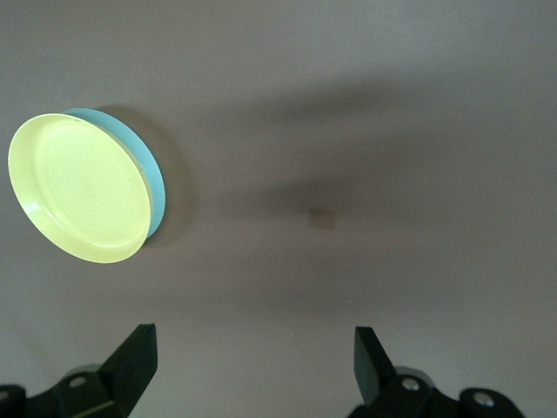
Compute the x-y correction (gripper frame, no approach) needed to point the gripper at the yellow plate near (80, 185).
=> 227 mm to the left; 62 mm up
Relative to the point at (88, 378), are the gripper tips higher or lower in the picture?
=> higher
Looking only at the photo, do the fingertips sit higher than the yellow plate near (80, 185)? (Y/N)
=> N
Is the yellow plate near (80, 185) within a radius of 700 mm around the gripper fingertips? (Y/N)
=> Y
